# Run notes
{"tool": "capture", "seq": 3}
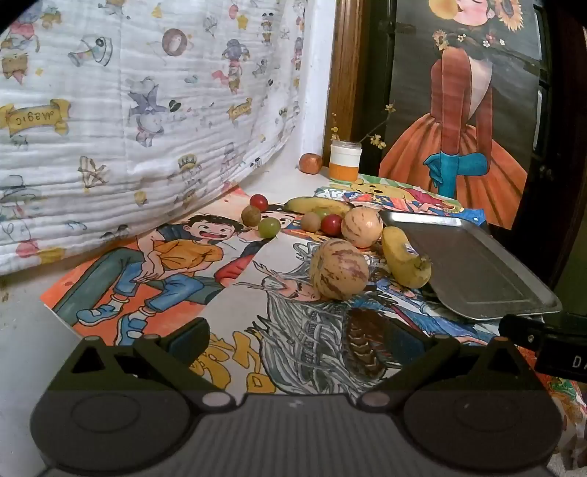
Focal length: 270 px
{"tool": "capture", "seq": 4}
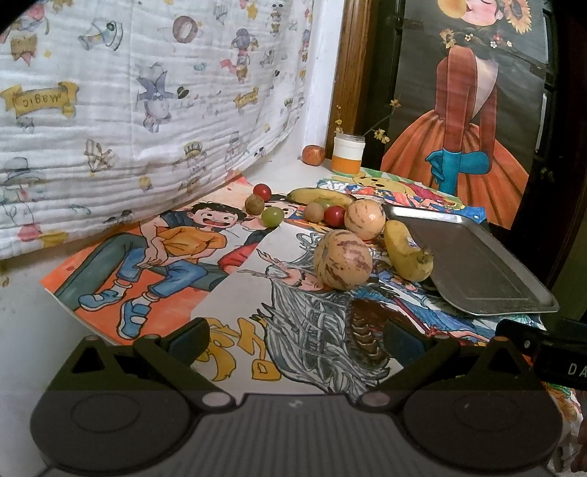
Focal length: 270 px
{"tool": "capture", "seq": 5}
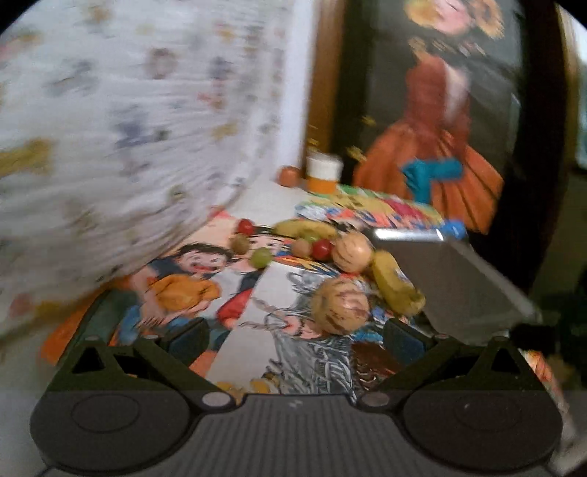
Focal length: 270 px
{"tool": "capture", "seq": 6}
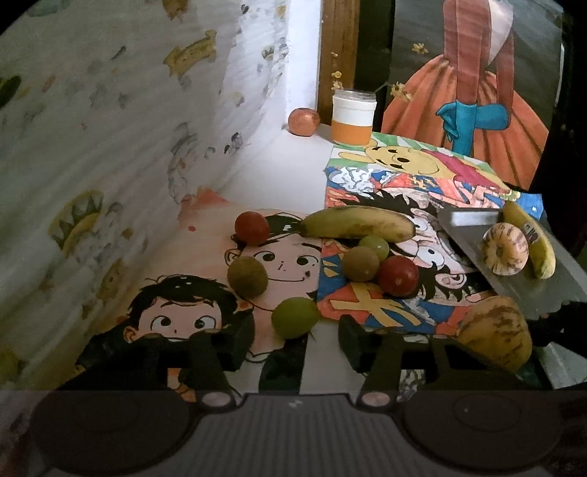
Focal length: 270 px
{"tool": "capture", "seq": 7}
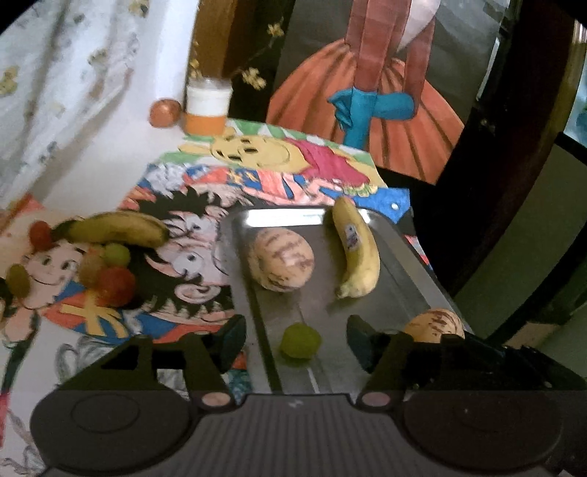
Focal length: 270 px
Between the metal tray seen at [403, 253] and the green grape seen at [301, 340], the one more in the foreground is the green grape.
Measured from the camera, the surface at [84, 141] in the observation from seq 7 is 11.6 inches away.
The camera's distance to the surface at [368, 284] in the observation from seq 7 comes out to 9.0 inches.
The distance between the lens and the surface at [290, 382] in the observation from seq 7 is 6.8 inches.
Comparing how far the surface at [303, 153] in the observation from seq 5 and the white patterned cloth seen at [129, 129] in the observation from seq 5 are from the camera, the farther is the surface at [303, 153] in the observation from seq 5.
